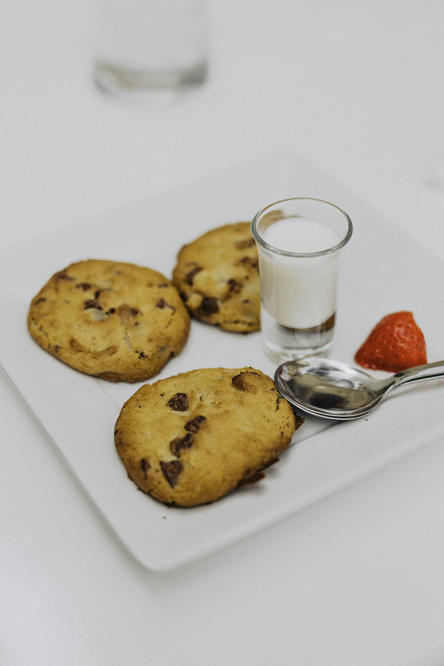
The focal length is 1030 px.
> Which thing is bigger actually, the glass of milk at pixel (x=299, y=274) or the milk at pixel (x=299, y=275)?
The glass of milk.
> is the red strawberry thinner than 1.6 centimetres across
No.
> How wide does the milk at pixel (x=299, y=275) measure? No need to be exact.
3 centimetres.
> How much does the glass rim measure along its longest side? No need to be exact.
4 centimetres.
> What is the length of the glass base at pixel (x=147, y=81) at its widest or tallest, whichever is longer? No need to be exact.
7 centimetres.
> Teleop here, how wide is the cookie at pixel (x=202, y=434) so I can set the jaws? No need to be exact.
7 centimetres.
